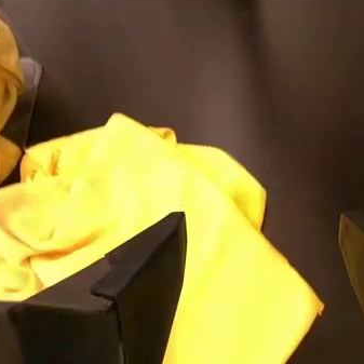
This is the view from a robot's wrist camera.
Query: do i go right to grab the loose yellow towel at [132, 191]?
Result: Nope.
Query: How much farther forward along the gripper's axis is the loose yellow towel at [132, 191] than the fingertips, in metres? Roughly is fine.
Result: That'd be 0.13 metres.
